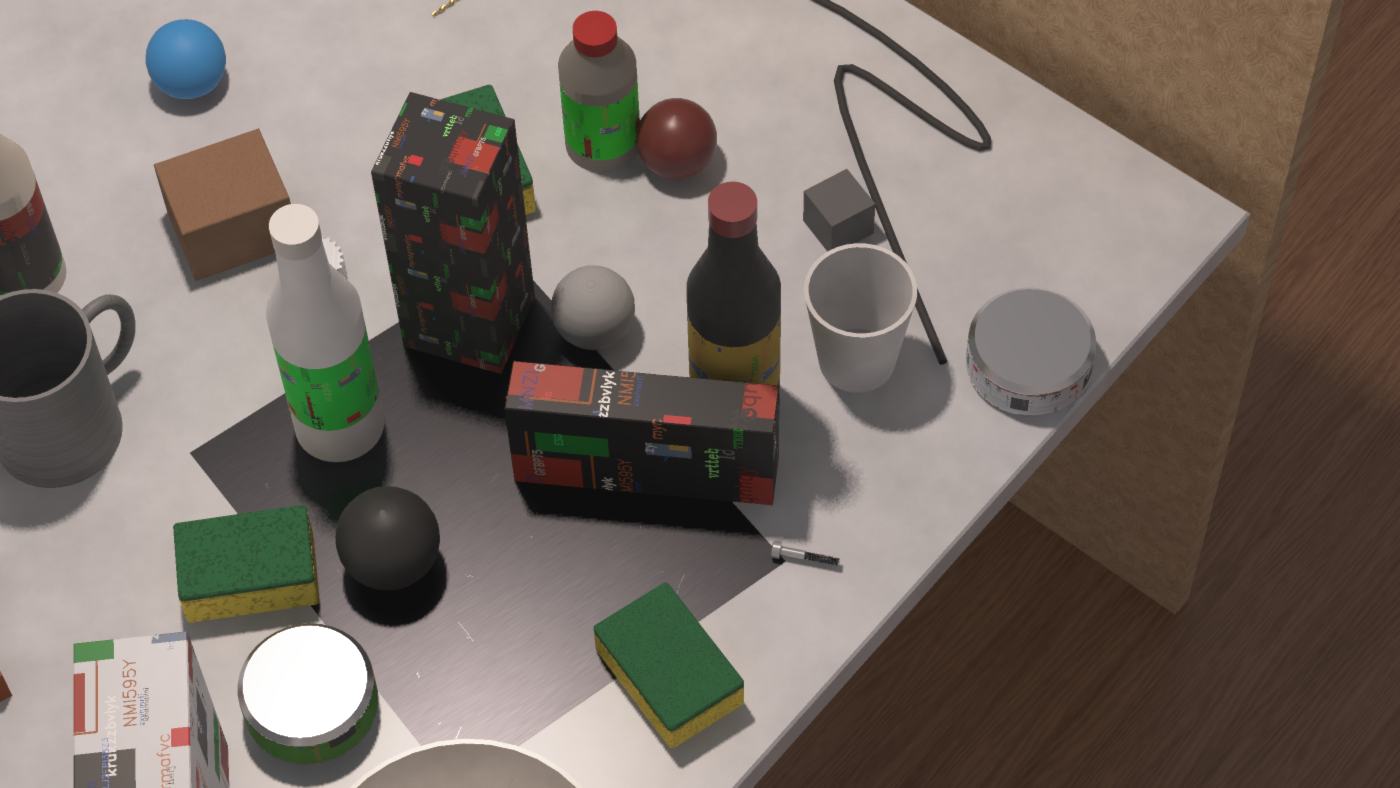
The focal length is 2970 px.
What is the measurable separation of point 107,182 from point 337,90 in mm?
177

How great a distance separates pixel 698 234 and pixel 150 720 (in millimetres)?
566

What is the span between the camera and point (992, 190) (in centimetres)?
208.0

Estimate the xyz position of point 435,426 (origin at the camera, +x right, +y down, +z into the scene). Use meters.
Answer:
(-0.177, 0.022, 1.985)

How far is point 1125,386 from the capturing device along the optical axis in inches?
94.07

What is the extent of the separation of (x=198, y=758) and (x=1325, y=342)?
4.496ft

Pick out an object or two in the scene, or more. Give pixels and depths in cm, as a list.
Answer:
- cup (859, 306): 199.8 cm
- block (838, 211): 202.9 cm

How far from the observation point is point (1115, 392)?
2407 mm

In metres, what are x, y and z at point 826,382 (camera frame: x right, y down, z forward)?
(0.085, -0.008, 1.998)

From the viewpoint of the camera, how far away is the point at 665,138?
204.6 cm

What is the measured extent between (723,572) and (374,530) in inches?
8.99

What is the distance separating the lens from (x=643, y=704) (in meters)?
1.86

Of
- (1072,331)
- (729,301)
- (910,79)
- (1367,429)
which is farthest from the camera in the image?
(1367,429)

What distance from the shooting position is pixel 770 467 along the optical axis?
1906 mm

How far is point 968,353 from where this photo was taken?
1981 millimetres

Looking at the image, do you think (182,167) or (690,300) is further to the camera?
(182,167)

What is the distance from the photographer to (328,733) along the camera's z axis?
182.9 cm

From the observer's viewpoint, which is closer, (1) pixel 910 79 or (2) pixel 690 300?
(2) pixel 690 300
